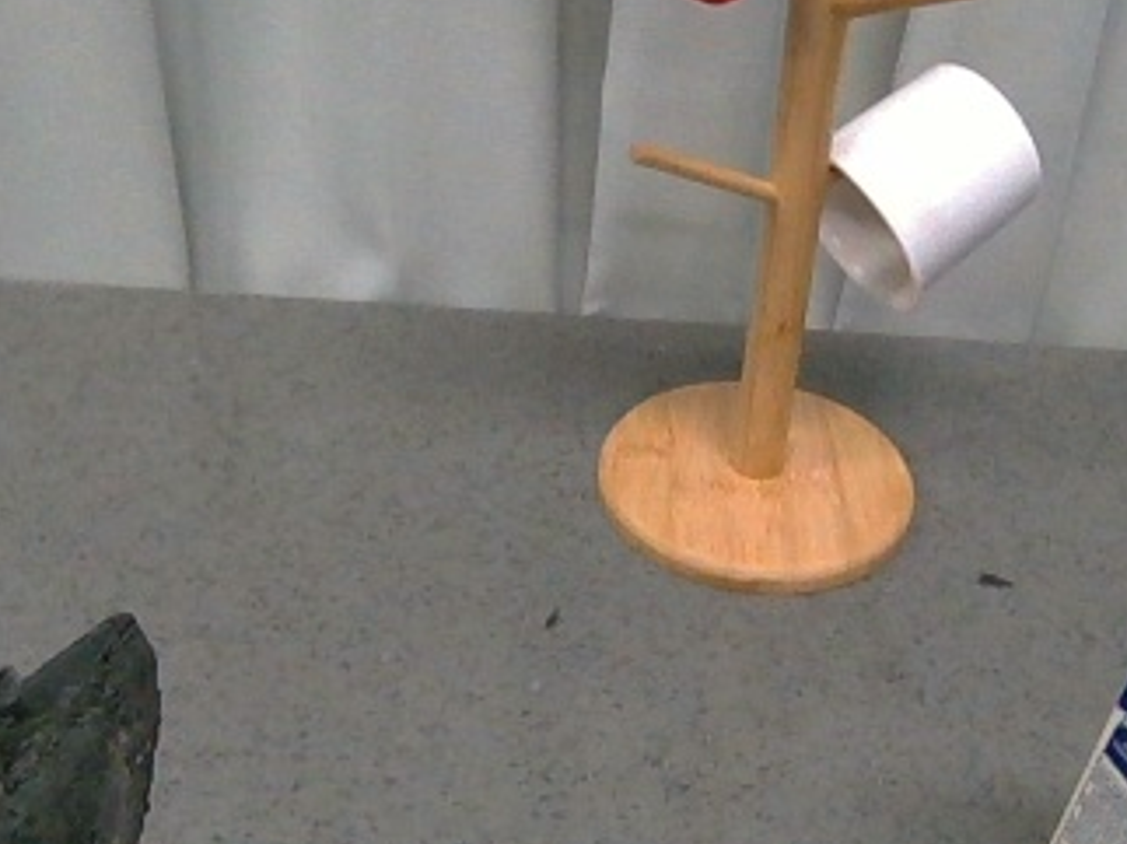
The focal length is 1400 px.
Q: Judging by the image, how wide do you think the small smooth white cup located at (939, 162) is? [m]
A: 0.064 meters
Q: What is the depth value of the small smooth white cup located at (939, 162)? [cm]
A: 49.6 centimeters
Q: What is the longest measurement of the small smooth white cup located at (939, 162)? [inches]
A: 3.5 inches
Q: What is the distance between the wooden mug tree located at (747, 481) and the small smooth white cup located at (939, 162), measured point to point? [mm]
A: 150 millimeters
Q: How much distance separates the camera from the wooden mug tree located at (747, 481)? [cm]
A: 56.9 centimeters
